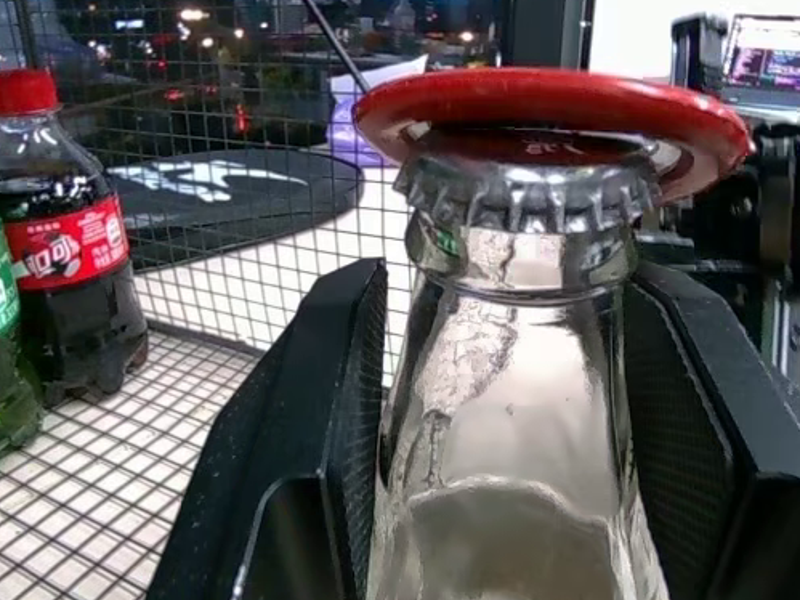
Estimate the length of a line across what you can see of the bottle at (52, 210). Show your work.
Physical size ~ 15.8 cm
Opposite edges: (13, 70), (103, 392)
Size in pixels = sqrt((103 - 13)**2 + (392 - 70)**2) = 334 px
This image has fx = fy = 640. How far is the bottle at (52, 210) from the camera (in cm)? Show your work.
Depth = focal length * physical size / size in pixels = 640 * 15.8 / 334 = 30.3 cm
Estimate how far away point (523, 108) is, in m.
0.075
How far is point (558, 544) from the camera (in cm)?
9.2
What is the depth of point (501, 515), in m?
0.093
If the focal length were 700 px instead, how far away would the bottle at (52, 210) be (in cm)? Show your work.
Depth = focal length * physical size / size in pixels = 700 * 15.8 / 334 = 33.1 cm
